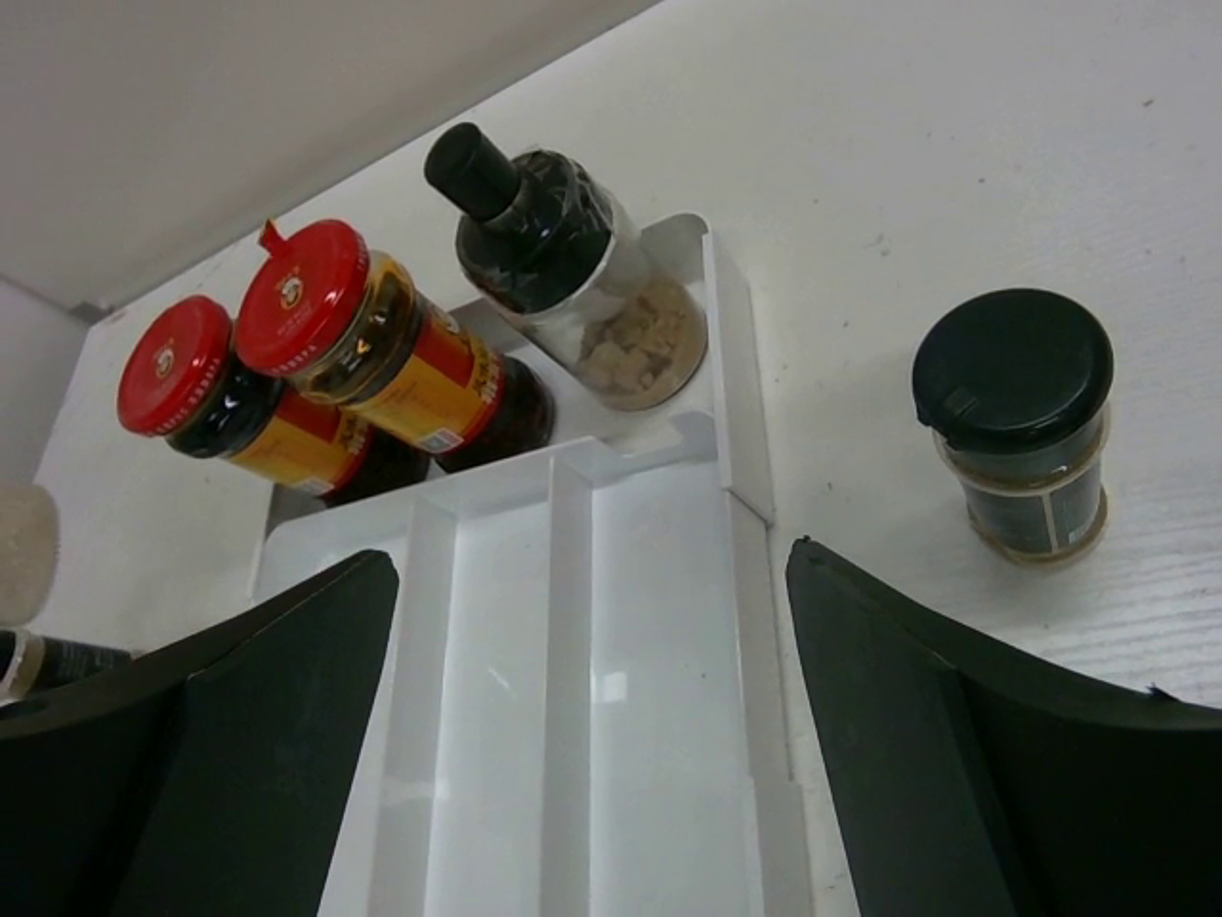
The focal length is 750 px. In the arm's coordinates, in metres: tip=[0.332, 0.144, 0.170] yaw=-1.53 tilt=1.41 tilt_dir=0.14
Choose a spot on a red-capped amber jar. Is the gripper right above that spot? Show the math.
Red-capped amber jar: pixel (188, 392)
Where the gripper would land: (825, 695)
Offset right in the image ≈ -0.199 m
Offset up in the image ≈ 0.117 m
Image right, in the arm's axes = (cos(yaw), sin(yaw)) = (cos(-1.53), sin(-1.53)) = (0.041, -0.999)
Image up, in the arm's axes = (-sin(yaw), cos(yaw)) = (0.999, 0.041)
Move = offset right × image right + offset up × image up = -0.199 × (0.041, -0.999) + 0.117 × (0.999, 0.041) = (0.109, 0.204) m
New position = tip + move = (0.332, 0.144) + (0.109, 0.204) = (0.441, 0.348) m
Length of the move = √(0.109² + 0.204²) = 0.231 m
Lined up (within 0.02 m)? 0.231 ≥ 0.02, so no
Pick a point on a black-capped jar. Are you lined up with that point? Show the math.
Black-capped jar: pixel (1012, 373)
Where the gripper would land: (825, 695)
Offset right in the image ≈ 0.083 m
Offset up in the image ≈ 0.042 m
Image right, in the arm's axes = (cos(yaw), sin(yaw)) = (cos(-1.53), sin(-1.53)) = (0.041, -0.999)
Image up, in the arm's axes = (-sin(yaw), cos(yaw)) = (0.999, 0.041)
Move = offset right × image right + offset up × image up = 0.083 × (0.041, -0.999) + 0.042 × (0.999, 0.041) = (0.045, -0.081) m
New position = tip + move = (0.332, 0.144) + (0.045, -0.081) = (0.377, 0.063) m
Length of the move = √(0.045² + (-0.081)²) = 0.093 m
Lined up (within 0.02 m)? 0.093 ≥ 0.02, so no
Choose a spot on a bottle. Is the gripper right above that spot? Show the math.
Bottle: pixel (548, 247)
Where the gripper would land: (825, 695)
Offset right in the image ≈ -0.040 m
Offset up in the image ≈ 0.137 m
Image right, in the arm's axes = (cos(yaw), sin(yaw)) = (cos(-1.53), sin(-1.53)) = (0.041, -0.999)
Image up, in the arm's axes = (-sin(yaw), cos(yaw)) = (0.999, 0.041)
Move = offset right × image right + offset up × image up = -0.040 × (0.041, -0.999) + 0.137 × (0.999, 0.041) = (0.135, 0.046) m
New position = tip + move = (0.332, 0.144) + (0.135, 0.046) = (0.467, 0.190) m
Length of the move = √(0.135² + 0.046²) = 0.143 m
Lined up (within 0.02 m)? 0.143 ≥ 0.02, so no
